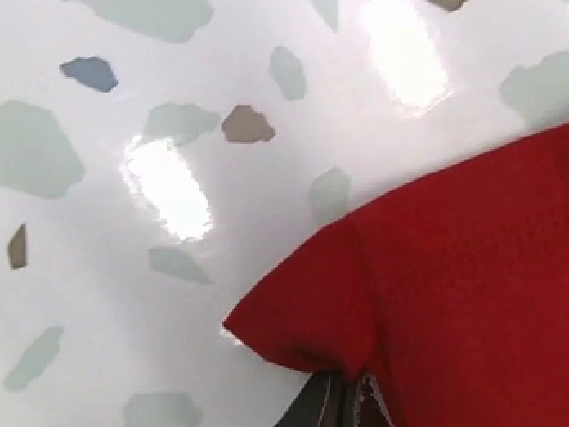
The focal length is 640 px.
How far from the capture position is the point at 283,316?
0.147 meters

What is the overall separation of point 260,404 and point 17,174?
0.246 ft

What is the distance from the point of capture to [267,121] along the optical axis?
0.145 m

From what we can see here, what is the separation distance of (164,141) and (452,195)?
6.5cm

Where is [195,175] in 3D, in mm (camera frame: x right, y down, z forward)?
(-19, -8, 148)

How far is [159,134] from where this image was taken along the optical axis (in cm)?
14.8

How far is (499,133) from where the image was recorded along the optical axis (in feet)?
0.461

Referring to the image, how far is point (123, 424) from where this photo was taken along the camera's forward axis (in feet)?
0.506

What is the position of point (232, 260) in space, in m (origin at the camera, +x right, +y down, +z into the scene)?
(-0.011, 0.011, 0.148)

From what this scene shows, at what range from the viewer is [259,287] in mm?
148

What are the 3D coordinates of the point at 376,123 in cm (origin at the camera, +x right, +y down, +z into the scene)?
(2.1, -2.0, 14.3)

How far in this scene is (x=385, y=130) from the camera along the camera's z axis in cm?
14.3

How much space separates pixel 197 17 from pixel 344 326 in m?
0.075

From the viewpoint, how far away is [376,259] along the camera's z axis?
0.475ft

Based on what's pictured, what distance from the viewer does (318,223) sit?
0.479ft

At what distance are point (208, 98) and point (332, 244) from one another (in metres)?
0.042

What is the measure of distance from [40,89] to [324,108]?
6.1cm
